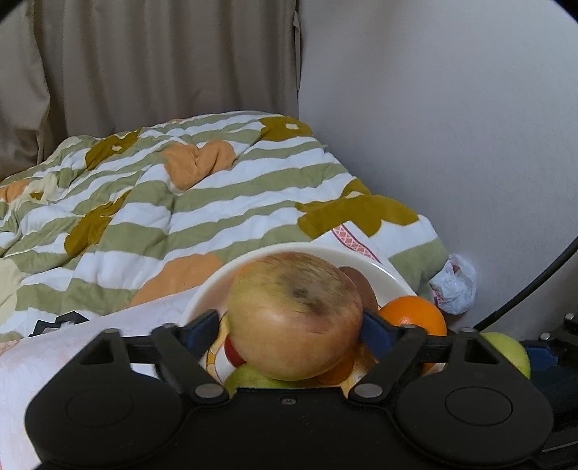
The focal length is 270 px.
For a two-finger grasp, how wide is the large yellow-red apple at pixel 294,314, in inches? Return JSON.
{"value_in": 2.5}
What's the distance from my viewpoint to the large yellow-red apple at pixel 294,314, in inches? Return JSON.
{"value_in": 4.3}
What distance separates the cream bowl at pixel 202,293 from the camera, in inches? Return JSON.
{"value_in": 7.8}
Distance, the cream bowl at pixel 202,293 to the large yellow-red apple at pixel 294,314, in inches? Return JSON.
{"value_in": 4.4}
